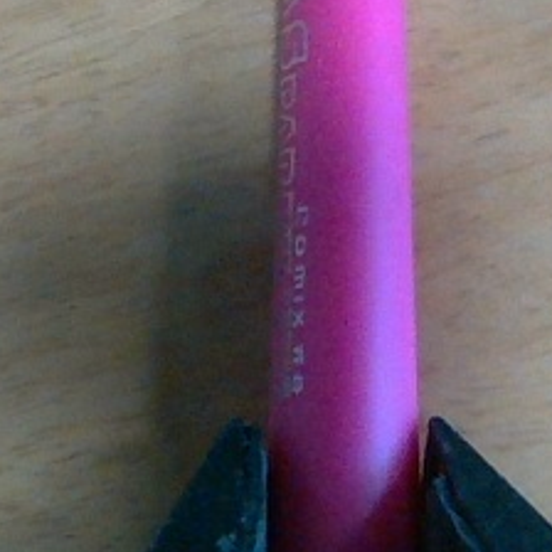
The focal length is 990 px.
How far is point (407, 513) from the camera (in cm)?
9.4
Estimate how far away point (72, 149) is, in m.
0.129
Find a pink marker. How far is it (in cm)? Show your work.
Location: (346, 161)
Endpoints: (274, 168), (410, 168)
Apparent size = 410 − 274 = 136 px
Actual size ≈ 1.5 cm
Depth = focal length × actual size / apparent size = 990 × 1.5 / 136 = 10.9 cm
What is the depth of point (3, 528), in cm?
11.1
